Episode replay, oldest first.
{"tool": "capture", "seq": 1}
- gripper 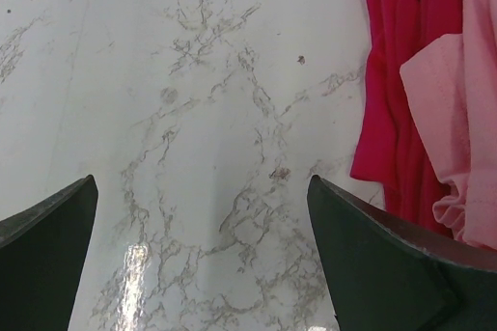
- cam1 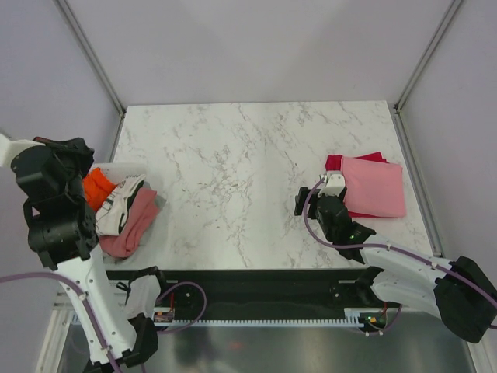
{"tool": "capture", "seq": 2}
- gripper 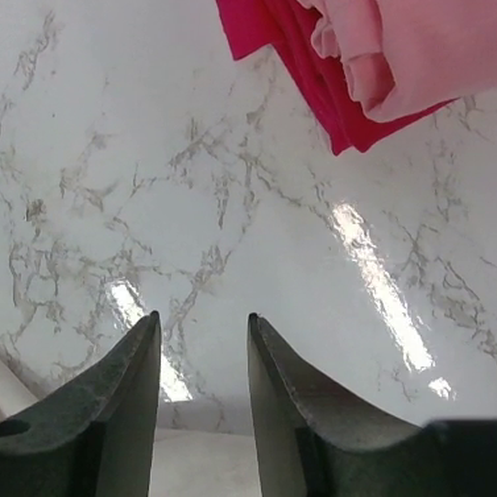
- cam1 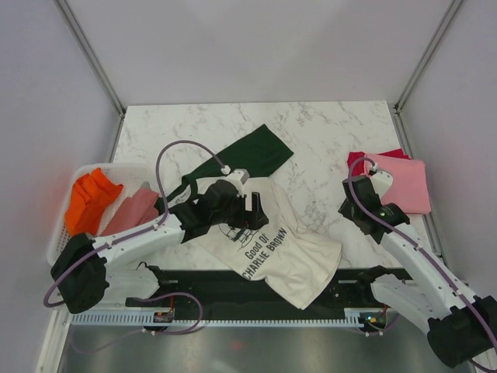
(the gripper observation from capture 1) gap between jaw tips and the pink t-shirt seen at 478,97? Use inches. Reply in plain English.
Roughly 5.2 inches.
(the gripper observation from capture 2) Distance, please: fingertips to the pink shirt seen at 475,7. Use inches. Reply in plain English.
About 4.7 inches from the pink shirt seen at 475,7.
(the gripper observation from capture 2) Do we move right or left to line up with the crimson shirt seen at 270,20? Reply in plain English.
From what I can see, right.
